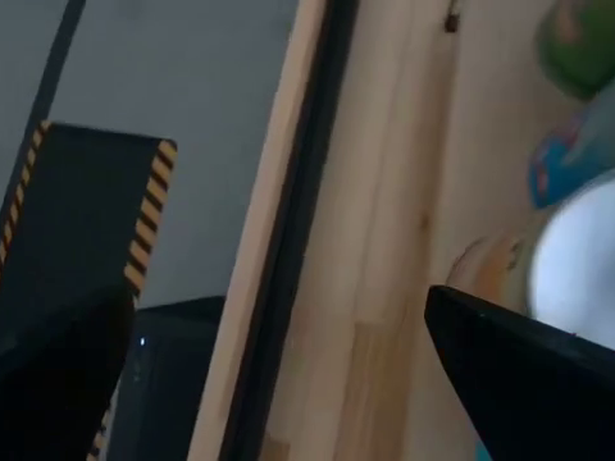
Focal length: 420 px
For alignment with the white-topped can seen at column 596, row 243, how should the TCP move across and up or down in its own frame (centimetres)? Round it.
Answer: Right 7 cm; up 2 cm.
